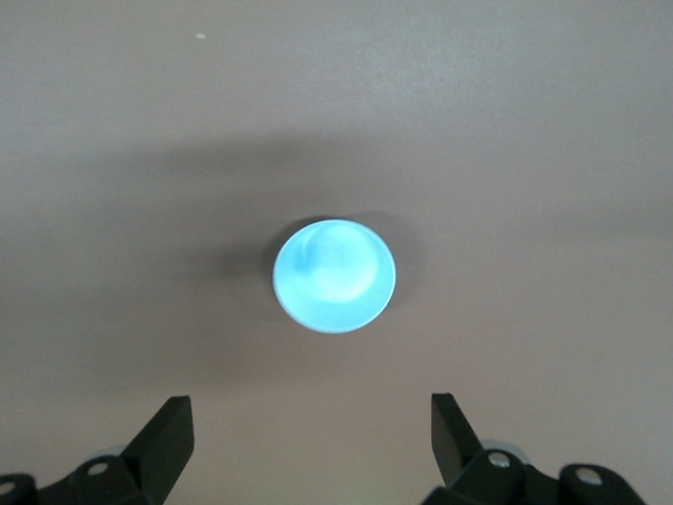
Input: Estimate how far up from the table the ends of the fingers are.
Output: Approximately 28.2 centimeters
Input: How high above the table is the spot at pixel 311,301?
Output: Approximately 1.5 centimeters
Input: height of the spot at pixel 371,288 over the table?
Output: Approximately 1.6 centimeters
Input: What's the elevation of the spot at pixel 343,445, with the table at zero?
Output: Approximately 0.0 centimeters
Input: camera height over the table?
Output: Approximately 41.7 centimeters
